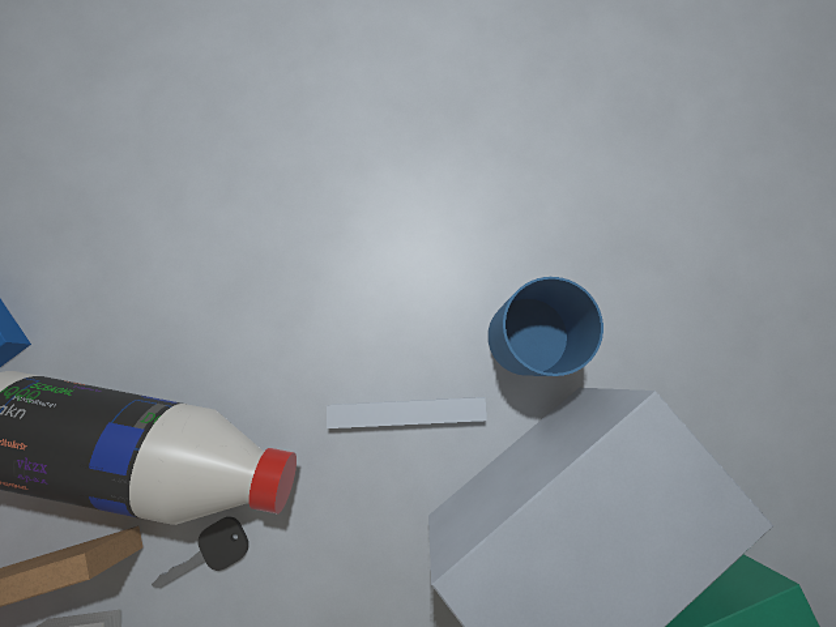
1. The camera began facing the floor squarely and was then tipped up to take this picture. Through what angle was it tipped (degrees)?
8°
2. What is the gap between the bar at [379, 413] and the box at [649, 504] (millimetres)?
20 millimeters
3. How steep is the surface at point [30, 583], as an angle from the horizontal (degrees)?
0°
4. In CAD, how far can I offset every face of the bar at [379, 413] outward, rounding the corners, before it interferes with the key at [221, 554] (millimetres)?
72 millimeters
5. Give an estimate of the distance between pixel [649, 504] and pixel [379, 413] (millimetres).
140 millimeters
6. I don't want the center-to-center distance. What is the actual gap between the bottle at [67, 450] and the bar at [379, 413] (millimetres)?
22 millimeters
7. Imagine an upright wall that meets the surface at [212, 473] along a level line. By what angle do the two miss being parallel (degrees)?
62°
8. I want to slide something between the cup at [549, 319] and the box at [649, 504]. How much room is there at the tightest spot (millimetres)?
18 millimeters
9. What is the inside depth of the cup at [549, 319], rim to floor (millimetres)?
50 millimeters
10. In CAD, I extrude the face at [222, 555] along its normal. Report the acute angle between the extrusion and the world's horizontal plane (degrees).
90°
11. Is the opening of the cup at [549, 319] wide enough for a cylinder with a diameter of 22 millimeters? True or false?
true
